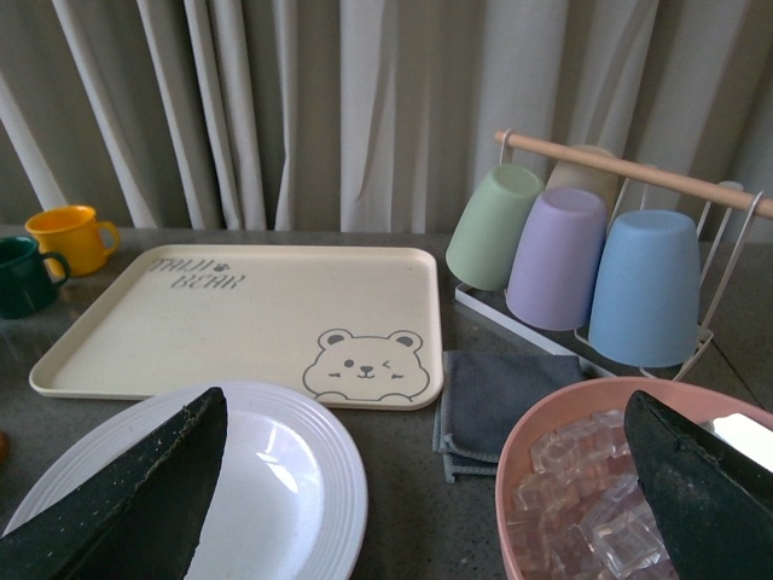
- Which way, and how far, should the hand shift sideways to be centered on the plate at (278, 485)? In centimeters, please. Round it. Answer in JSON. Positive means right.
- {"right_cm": -9}
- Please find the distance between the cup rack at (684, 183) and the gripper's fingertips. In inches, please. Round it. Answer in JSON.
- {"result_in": 16}
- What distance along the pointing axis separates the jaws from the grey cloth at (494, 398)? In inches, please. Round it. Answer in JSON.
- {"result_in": 9}
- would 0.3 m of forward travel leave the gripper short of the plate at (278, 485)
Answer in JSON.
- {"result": false}
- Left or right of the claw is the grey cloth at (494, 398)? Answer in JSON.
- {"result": "right"}
